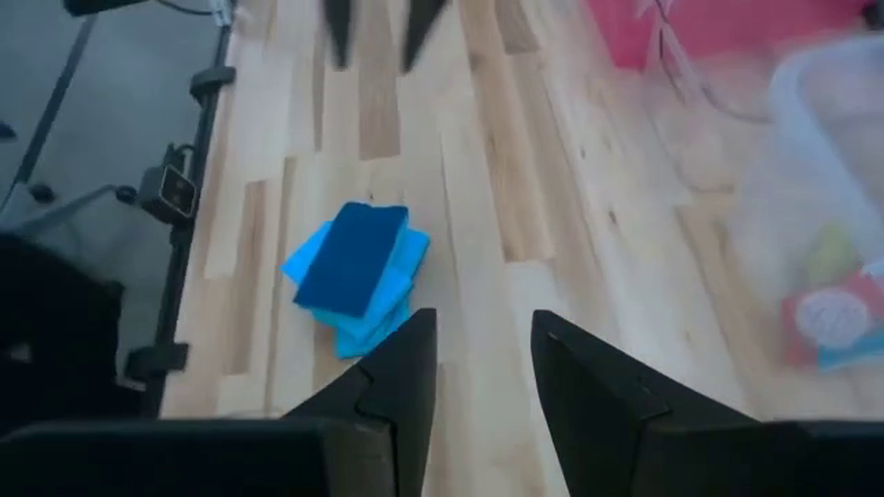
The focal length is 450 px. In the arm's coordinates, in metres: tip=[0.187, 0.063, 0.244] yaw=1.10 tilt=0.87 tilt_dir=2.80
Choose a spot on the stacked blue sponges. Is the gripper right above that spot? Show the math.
Stacked blue sponges: pixel (355, 276)
Going straight down, the gripper lands at: (506, 437)
Offset right in the image ≈ -0.104 m
Offset up in the image ≈ 0.104 m
Image right, in the arm's axes = (cos(yaw), sin(yaw)) = (cos(1.10), sin(1.10)) = (0.454, 0.891)
Image up, in the arm's axes = (-sin(yaw), cos(yaw)) = (-0.891, 0.454)
Move = offset right × image right + offset up × image up = -0.104 × (0.454, 0.891) + 0.104 × (-0.891, 0.454) = (-0.140, -0.045) m
Target = tip + move = (0.187, 0.063) + (-0.140, -0.045) = (0.047, 0.018) m
Length of the move = √((-0.140)² + (-0.045)²) = 0.147 m
Lined up (within 0.02 m)? 0.147 ≥ 0.02, so no
